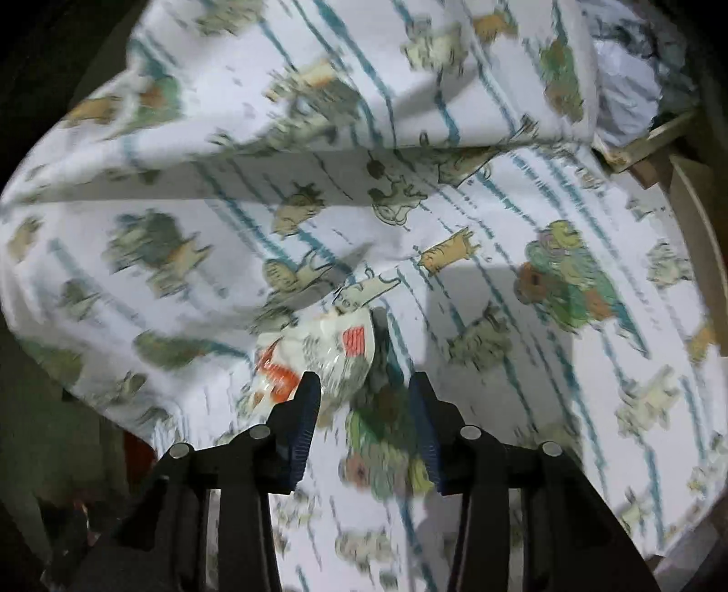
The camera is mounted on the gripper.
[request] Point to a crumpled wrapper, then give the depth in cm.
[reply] 319,360, 18.3 centimeters
